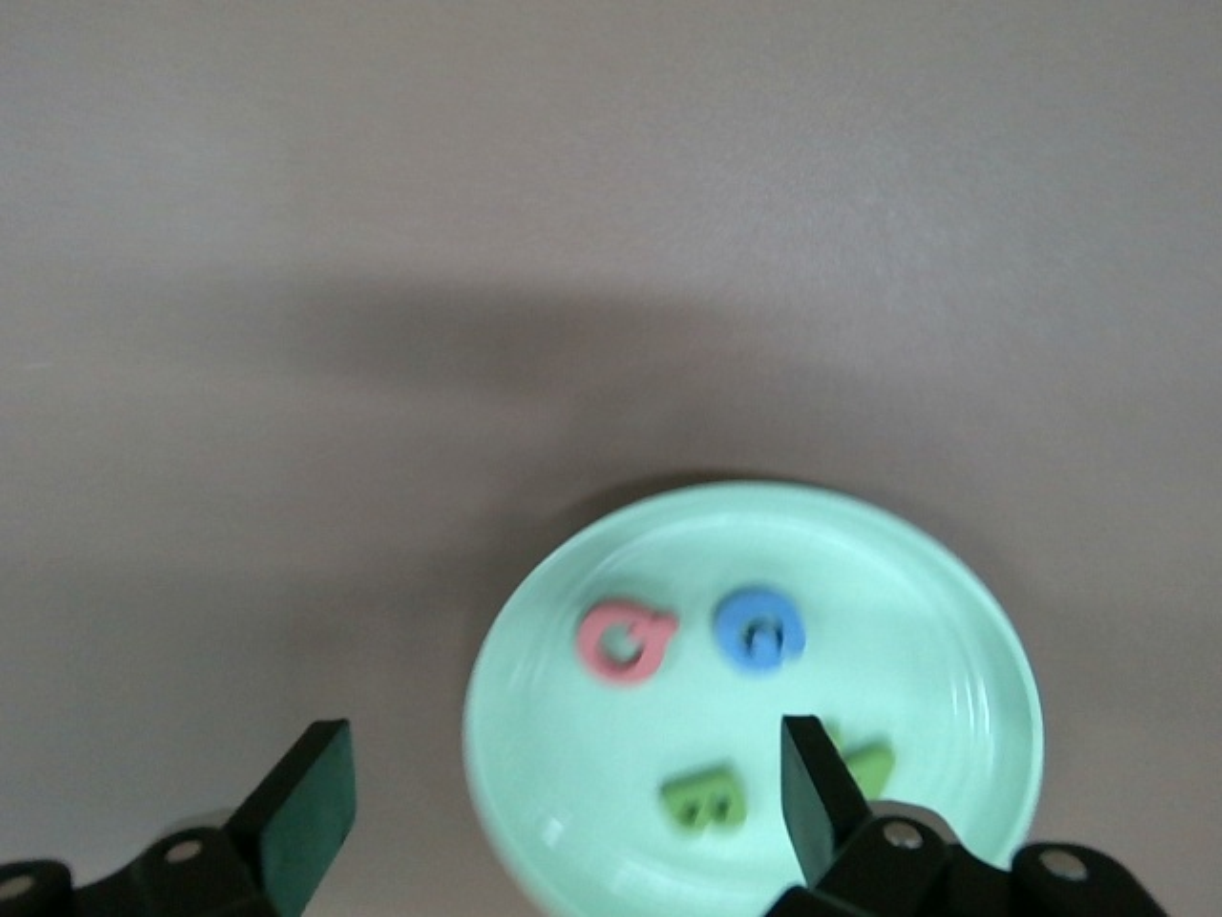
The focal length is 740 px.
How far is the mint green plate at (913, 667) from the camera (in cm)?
25.9
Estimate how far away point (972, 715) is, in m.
0.26
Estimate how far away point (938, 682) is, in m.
0.26
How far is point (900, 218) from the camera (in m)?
0.23
